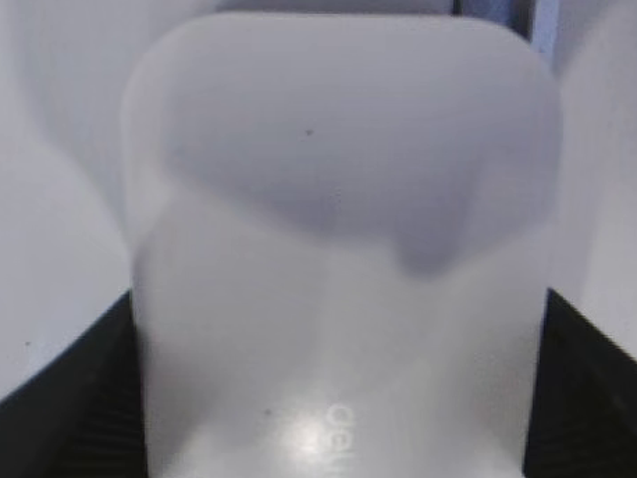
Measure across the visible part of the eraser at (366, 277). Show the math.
Physical size ~ 6.4 cm
Opposite edges: (134, 277), (545, 277)
Size in the image = 545 - 134 = 411 px
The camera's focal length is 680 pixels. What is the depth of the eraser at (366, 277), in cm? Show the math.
Distance = focal length * physical size / size in the image = 680 * 6.4 / 411 = 10.6 cm
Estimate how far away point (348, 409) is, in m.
0.111
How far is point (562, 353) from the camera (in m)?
0.093
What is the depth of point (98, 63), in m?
0.118
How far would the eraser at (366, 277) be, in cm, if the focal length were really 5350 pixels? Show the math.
Distance = focal length * physical size / size in the image = 5350 * 6.4 / 411 = 83.3 cm
